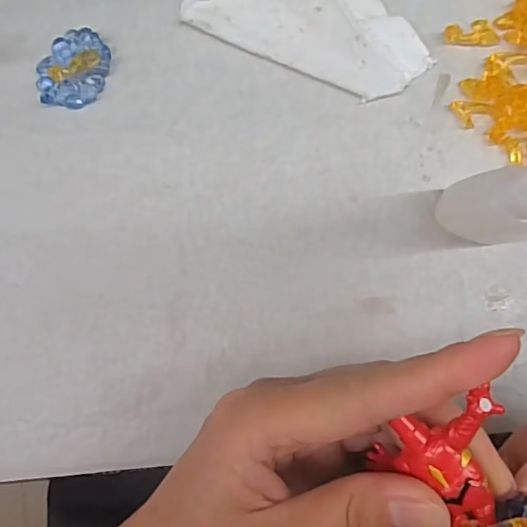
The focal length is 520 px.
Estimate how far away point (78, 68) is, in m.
0.230
